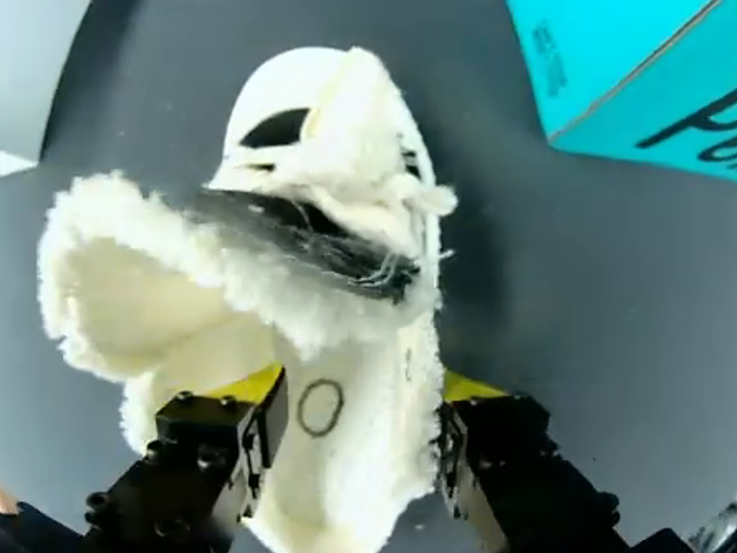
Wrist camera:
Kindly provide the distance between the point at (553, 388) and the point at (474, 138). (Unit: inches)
About 6 inches.

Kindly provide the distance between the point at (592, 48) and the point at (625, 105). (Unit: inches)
About 1 inch.

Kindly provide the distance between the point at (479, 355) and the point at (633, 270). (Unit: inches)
About 5 inches.

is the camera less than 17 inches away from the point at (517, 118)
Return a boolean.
true

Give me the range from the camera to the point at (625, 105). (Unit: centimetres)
About 11 centimetres from the camera.

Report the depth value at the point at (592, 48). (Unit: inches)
4 inches, roughly.

